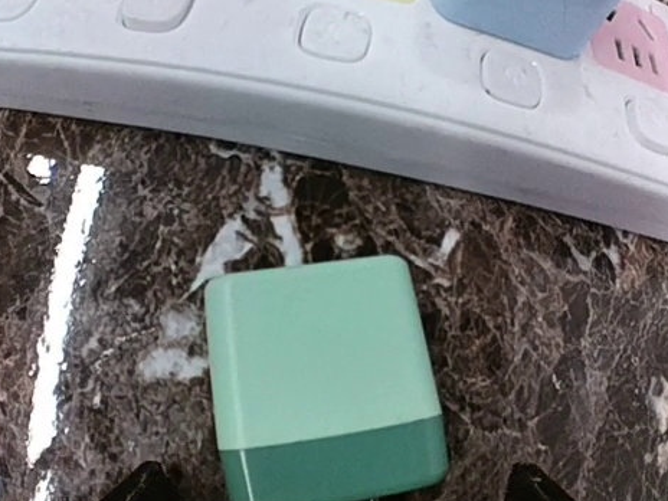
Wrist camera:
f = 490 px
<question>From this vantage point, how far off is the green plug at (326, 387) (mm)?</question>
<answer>The camera is 83 millimeters from the green plug at (326, 387).</answer>
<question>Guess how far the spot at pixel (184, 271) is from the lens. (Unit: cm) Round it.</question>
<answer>I'd estimate 11 centimeters.</answer>
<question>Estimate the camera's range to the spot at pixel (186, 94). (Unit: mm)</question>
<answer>100 millimeters.</answer>
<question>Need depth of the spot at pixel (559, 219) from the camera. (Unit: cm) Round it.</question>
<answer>Somewhere near 13 centimeters.</answer>
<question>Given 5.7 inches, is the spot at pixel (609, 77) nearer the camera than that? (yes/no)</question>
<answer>Yes.</answer>
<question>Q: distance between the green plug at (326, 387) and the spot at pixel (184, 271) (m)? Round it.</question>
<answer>Approximately 0.05 meters.</answer>
